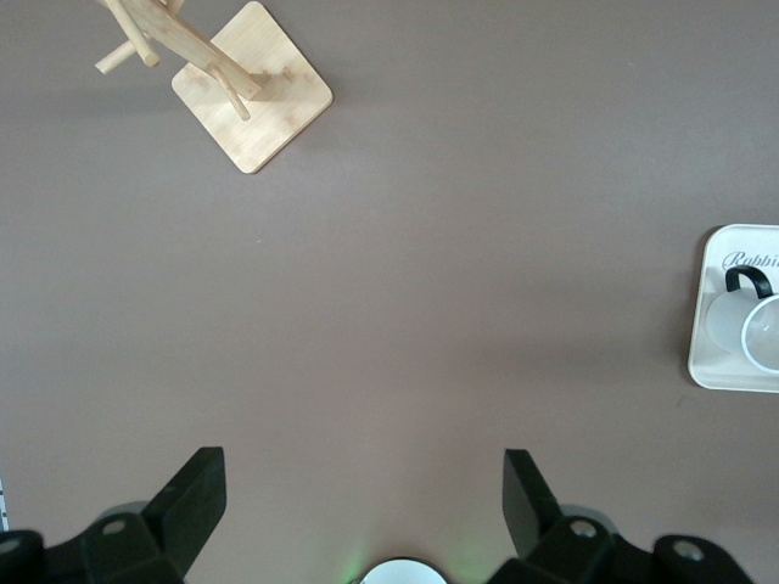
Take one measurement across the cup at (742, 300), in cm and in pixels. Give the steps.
Actual size ~ 10.7 cm
Endpoints: (742, 265), (742, 354)
Apparent size = 354 - 265 = 89 px
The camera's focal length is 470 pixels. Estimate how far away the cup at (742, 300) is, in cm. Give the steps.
Depth = focal length * actual size / apparent size = 470 * 10.7 / 89 = 56.5 cm
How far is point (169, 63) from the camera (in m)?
0.628
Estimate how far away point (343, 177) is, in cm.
63.5
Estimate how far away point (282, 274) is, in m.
0.662
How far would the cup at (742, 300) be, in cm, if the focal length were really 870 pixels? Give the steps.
Depth = focal length * actual size / apparent size = 870 * 10.7 / 89 = 104.6 cm
